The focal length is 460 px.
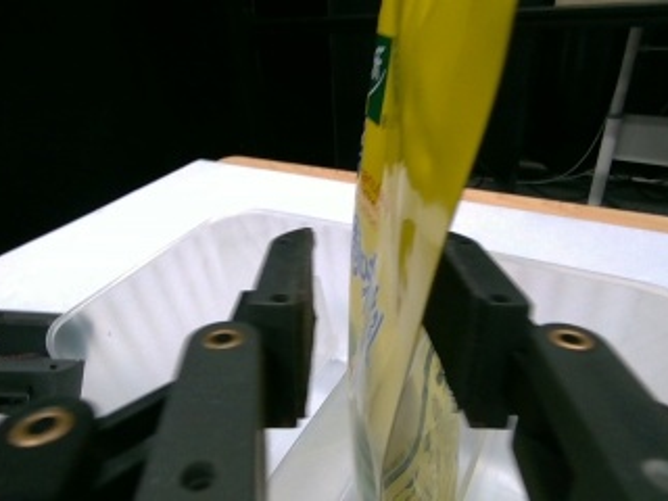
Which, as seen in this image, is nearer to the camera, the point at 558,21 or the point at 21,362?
the point at 21,362

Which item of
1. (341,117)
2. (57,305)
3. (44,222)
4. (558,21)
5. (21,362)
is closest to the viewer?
(21,362)

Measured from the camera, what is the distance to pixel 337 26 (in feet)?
3.927

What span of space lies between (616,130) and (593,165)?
40.9 cm

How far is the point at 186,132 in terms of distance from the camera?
1.385 m

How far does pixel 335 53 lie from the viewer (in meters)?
1.401

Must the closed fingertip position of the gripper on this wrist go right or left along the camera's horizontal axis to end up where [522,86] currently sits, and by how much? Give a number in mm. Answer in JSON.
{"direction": "right", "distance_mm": 590}

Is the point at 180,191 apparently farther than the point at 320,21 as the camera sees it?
No

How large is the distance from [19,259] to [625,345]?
49.0cm

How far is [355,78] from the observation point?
4.830 ft

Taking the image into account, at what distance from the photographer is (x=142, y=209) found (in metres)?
0.500

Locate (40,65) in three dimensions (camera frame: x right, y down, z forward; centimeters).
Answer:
(-65.6, -41.4, 100.3)

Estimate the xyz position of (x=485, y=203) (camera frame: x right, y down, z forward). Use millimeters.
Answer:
(150, -46, 450)

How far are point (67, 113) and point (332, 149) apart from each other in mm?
801

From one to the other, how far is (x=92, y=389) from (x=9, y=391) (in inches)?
1.73

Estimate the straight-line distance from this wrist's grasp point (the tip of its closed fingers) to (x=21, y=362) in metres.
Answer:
0.154

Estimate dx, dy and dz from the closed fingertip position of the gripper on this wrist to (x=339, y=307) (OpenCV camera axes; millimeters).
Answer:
(-5, 26, 147)

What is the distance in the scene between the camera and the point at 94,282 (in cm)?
38.6

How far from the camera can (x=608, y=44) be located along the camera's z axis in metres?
1.569

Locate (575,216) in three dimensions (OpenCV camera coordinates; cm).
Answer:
(22.4, -3.2, 42.1)

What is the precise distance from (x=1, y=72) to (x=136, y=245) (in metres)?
0.812

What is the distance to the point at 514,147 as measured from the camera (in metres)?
1.540

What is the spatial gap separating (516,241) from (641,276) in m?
0.089

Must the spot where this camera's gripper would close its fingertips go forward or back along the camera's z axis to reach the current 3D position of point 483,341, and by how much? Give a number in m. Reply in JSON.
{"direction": "back", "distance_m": 0.039}

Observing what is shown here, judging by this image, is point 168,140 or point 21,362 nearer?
point 21,362

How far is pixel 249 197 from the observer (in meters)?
0.496

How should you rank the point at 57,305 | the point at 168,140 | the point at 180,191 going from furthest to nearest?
the point at 168,140 → the point at 180,191 → the point at 57,305
